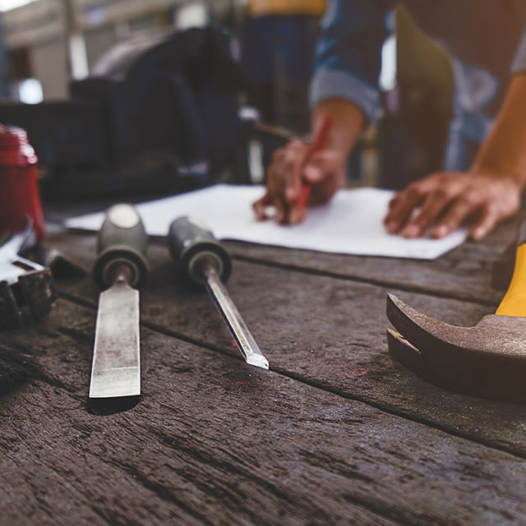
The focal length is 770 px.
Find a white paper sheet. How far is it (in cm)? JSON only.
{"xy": [312, 234], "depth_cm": 82.3}
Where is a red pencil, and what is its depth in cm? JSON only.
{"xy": [313, 151], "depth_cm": 101.5}
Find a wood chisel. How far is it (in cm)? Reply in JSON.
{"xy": [119, 304], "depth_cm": 58.6}
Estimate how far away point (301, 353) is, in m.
0.552
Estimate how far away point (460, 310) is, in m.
0.606
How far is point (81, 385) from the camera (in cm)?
52.7
